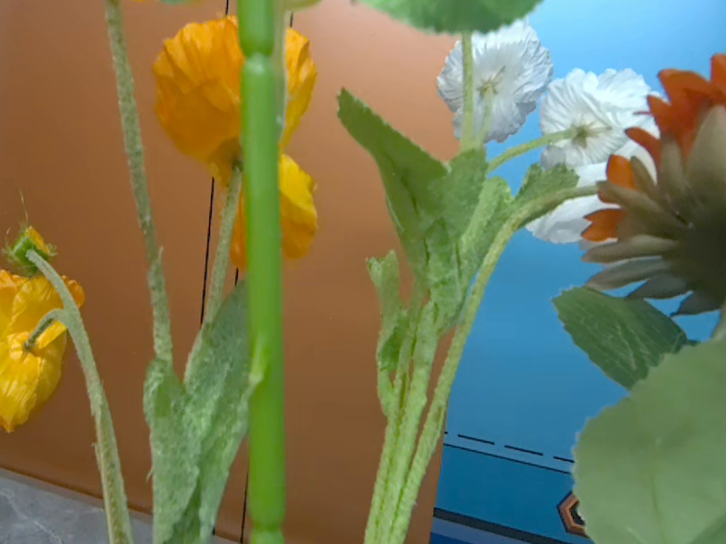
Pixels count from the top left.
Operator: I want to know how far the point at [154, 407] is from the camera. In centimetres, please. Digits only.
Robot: 13.1
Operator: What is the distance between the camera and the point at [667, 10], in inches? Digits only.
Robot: 22.1
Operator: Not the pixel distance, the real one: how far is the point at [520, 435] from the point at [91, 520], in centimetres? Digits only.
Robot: 46.4
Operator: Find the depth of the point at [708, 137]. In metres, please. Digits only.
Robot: 0.183
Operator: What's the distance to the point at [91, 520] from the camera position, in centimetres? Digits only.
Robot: 63.4
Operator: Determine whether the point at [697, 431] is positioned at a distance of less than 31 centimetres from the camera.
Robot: yes
